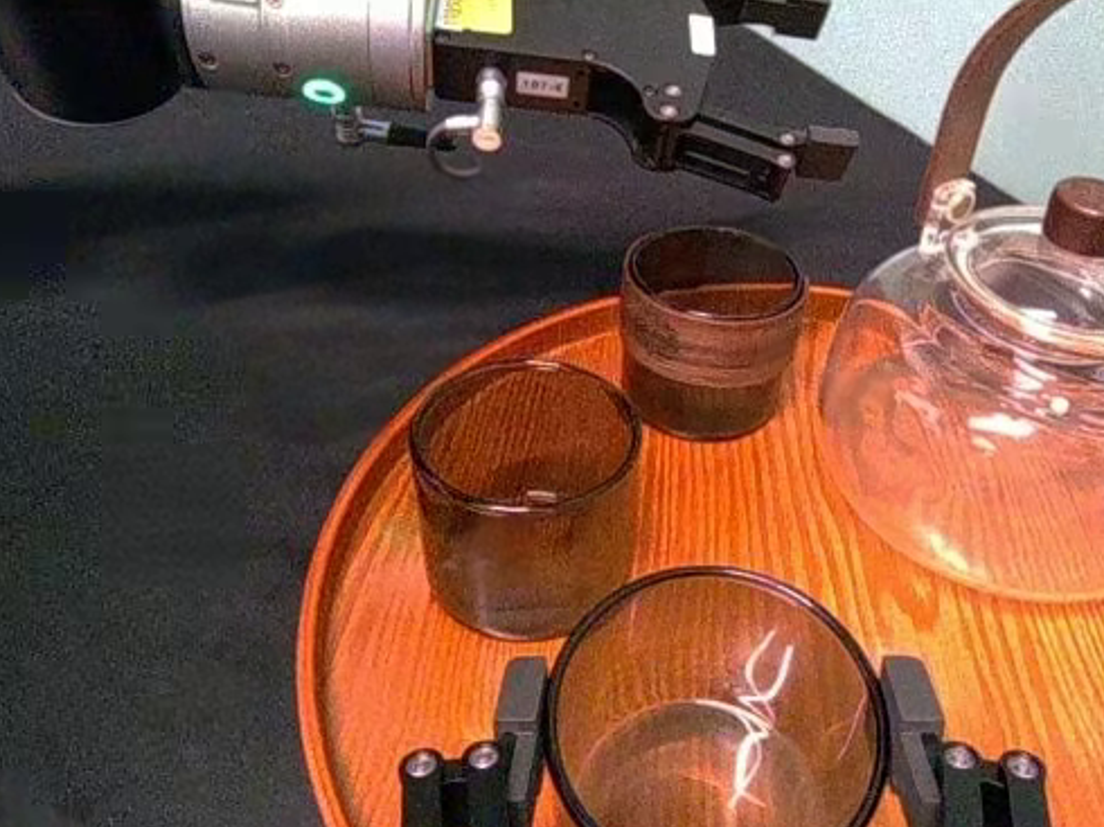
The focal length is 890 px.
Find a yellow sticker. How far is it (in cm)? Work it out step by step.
Position in the image: (469, 7)
Endpoints: (439, 0), (511, 7)
Size in the image = sqrt((511 - 439)^2 + (7 - 0)^2) = 72 px
Real size: about 2.5 cm
Distance = focal length * real size / size in the image = 890 * 2.5 / 72 = 30.9 cm
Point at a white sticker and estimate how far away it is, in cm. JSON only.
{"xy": [701, 25], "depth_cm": 32.8}
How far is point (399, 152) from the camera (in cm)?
54.2
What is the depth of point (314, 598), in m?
0.263
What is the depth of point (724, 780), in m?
0.198
